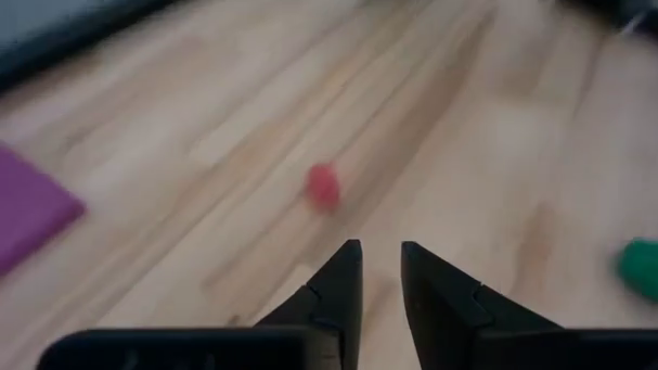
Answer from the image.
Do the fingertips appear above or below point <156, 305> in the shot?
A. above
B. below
A
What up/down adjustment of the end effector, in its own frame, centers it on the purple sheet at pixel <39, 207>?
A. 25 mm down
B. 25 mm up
A
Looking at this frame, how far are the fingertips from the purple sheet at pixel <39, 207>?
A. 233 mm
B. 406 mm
A
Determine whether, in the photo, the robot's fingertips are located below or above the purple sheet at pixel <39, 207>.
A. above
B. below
B
